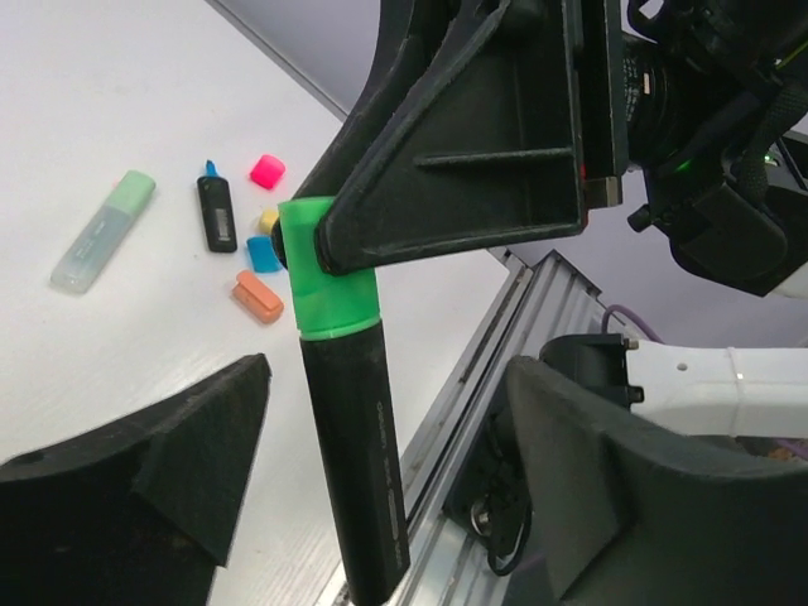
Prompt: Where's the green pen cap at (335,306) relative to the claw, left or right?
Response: left

